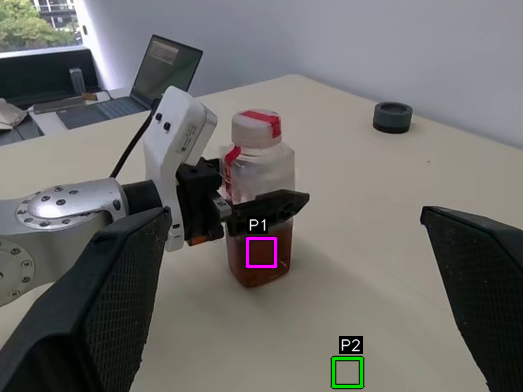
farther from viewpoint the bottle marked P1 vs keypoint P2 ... bottle marked P1
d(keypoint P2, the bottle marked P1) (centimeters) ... 11.4
